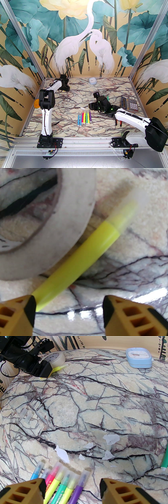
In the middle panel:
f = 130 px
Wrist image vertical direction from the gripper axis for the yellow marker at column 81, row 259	up
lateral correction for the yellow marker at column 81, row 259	right
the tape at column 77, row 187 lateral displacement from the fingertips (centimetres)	right by 0.9
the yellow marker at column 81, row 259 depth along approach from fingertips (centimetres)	1.1
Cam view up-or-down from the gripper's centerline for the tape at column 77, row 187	up
